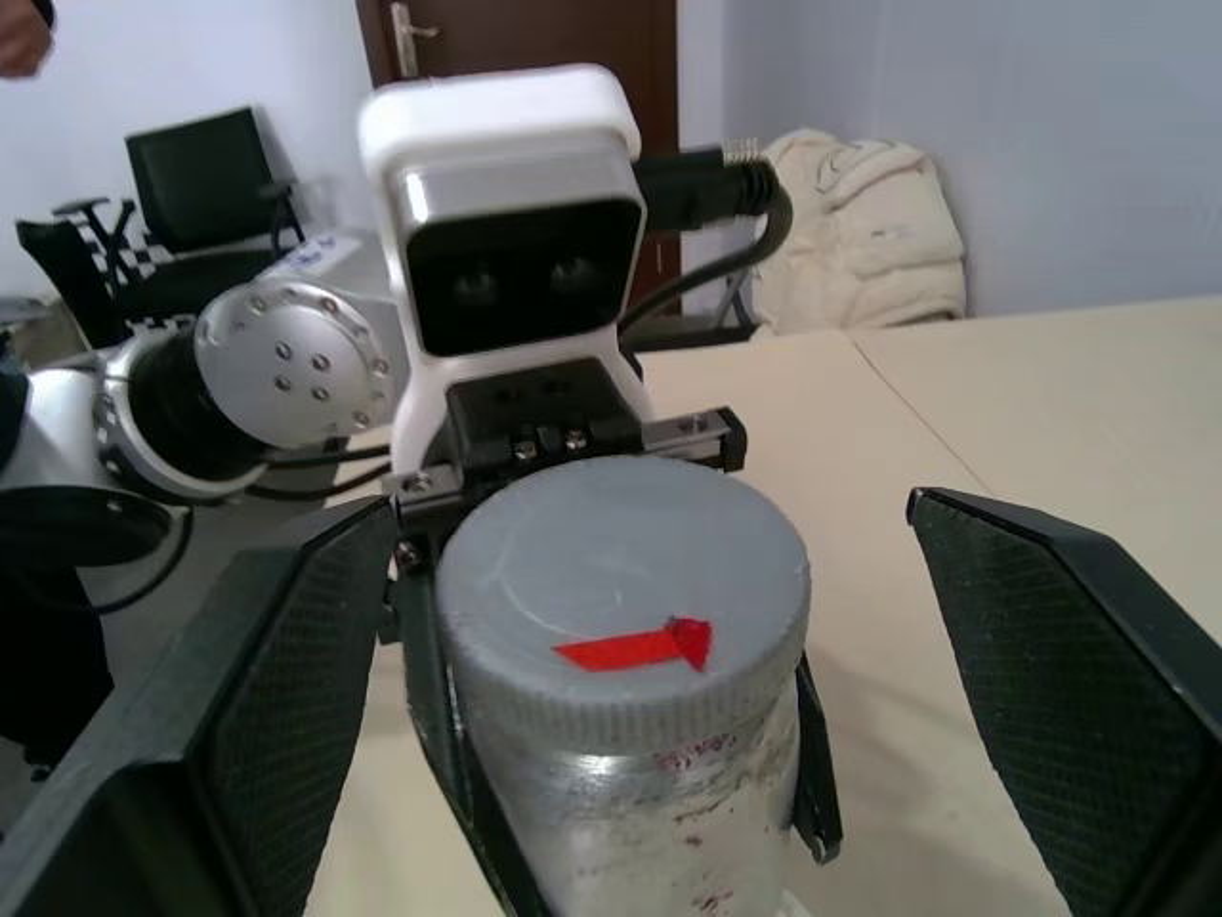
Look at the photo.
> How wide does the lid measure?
roughly 1.7 inches
